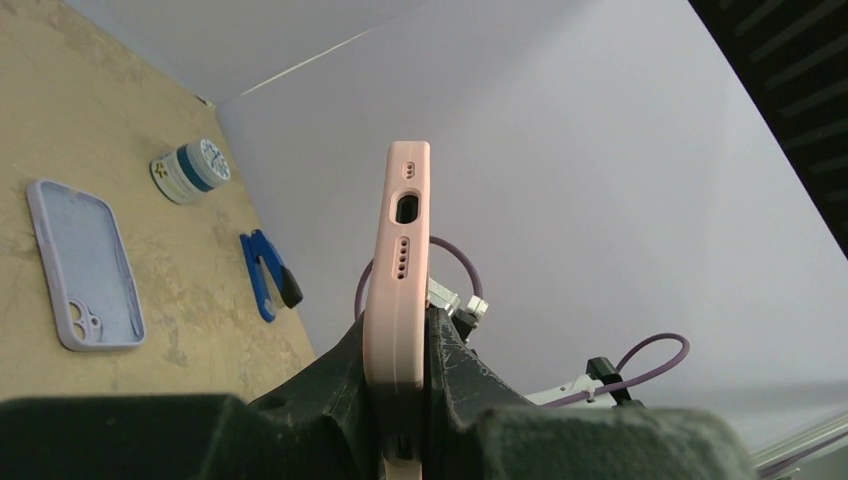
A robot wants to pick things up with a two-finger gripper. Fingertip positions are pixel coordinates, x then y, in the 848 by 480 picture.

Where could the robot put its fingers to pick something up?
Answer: [[11, 248], [74, 278]]

